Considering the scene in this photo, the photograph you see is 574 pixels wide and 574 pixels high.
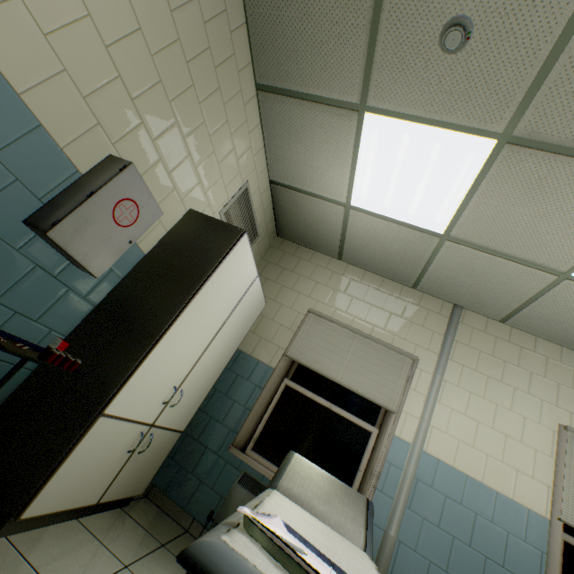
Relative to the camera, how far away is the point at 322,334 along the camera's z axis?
336 centimetres

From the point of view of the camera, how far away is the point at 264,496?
64.0 inches

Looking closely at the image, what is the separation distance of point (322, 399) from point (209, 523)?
4.94ft

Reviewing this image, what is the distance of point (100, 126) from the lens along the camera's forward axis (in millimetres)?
1567

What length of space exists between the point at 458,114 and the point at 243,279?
6.47ft

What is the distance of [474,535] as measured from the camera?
240cm

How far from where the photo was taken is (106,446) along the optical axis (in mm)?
1735

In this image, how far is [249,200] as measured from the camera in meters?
3.18

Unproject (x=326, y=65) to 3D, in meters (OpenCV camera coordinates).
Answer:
(0.29, -1.63, 2.12)

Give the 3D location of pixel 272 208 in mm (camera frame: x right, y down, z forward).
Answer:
(-194, -1028, 3758)

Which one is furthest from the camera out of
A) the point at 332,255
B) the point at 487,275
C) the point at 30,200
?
the point at 332,255

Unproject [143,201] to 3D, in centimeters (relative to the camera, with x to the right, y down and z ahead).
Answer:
(-88, -53, 176)

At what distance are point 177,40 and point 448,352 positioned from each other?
359 cm

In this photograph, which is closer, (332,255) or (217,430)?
(217,430)

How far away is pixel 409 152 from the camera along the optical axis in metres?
2.31

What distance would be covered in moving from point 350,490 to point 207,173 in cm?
291

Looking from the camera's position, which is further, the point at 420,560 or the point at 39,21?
the point at 420,560

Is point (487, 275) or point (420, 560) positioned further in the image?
point (487, 275)

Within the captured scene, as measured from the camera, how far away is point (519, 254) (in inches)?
99.5

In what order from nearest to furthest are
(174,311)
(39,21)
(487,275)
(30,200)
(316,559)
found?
1. (316,559)
2. (39,21)
3. (30,200)
4. (174,311)
5. (487,275)

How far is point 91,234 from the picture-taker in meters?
1.56

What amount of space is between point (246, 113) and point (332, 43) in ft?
2.98

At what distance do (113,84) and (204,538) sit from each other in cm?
205
